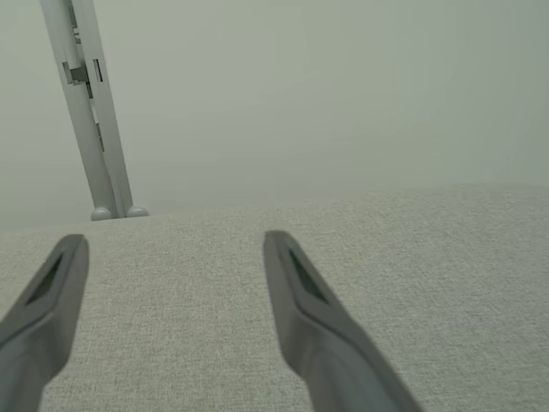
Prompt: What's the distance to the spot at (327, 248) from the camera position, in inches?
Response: 15.2

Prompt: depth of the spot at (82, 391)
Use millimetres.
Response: 245

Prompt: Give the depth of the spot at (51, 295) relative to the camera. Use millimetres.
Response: 79

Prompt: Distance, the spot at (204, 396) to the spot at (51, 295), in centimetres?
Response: 19.3

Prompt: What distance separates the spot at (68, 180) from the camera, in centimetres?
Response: 73.1

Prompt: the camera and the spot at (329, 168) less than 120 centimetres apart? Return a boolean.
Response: true

